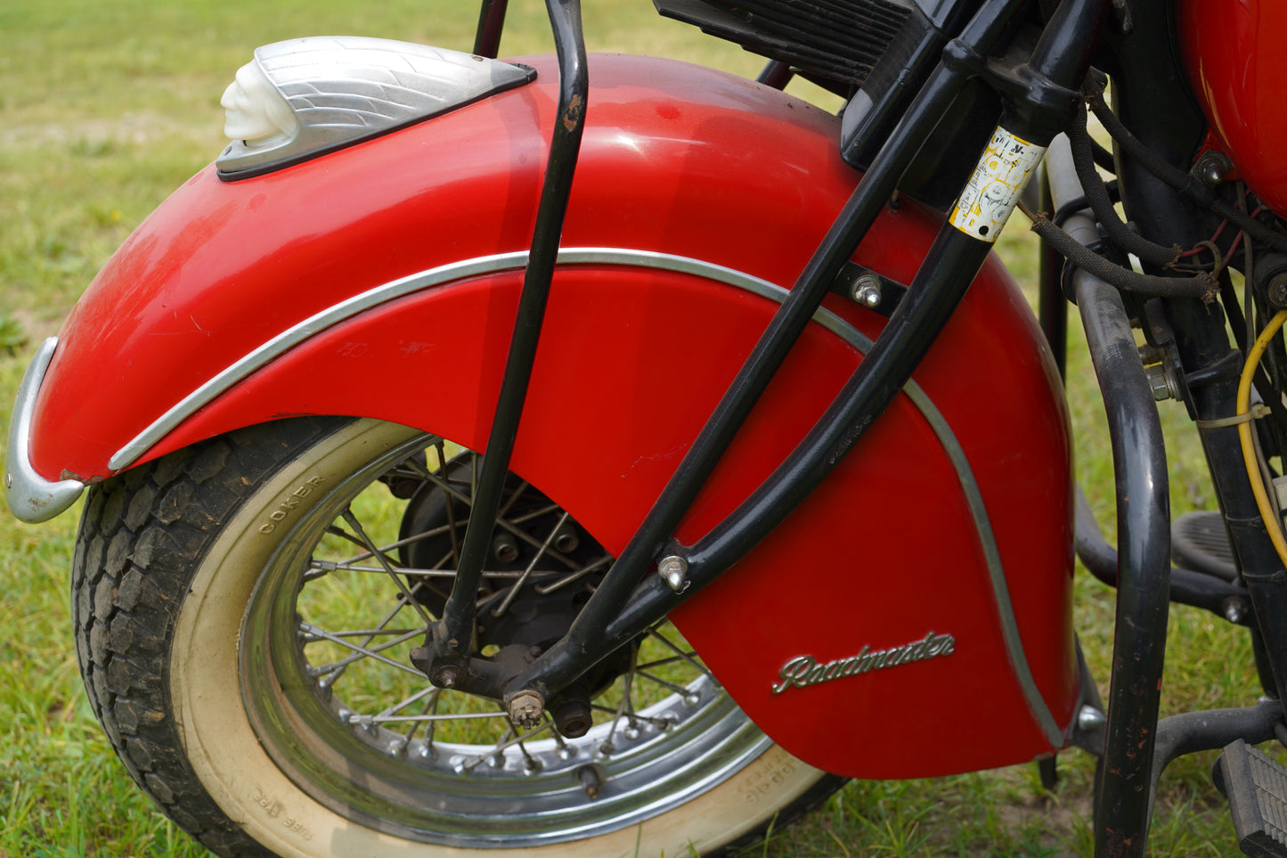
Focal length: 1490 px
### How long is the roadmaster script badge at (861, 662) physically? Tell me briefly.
close to 14.7 centimetres

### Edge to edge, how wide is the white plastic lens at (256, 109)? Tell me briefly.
4.9 centimetres or so.

